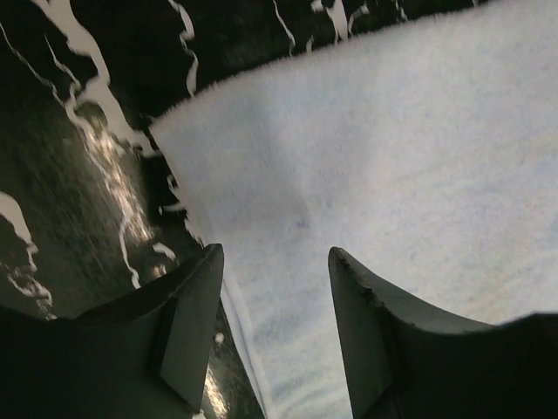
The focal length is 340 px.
does the surface at (x=57, y=58) sit closer to the lens than the surface at (x=91, y=400) does
(yes/no)
No
Which is nearer in depth, the surface at (x=226, y=381) or the surface at (x=336, y=94)?
The surface at (x=336, y=94)
Camera distance of the surface at (x=298, y=159)? A rough figure will do.
About 16 centimeters
Check whether the distance from the camera to the surface at (x=479, y=298) is below 11 centimeters. (yes/no)
No
